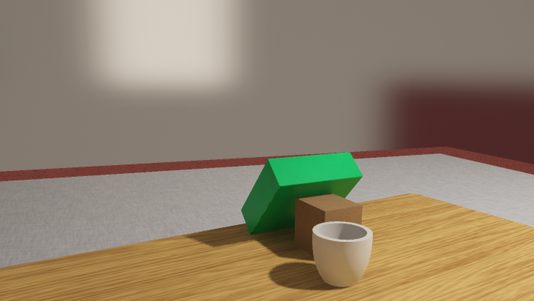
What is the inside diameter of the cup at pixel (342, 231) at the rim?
4.2 centimetres
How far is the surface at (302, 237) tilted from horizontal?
90 deg
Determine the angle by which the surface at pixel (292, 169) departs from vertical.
48 deg
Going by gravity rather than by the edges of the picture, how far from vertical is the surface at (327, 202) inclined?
90 deg
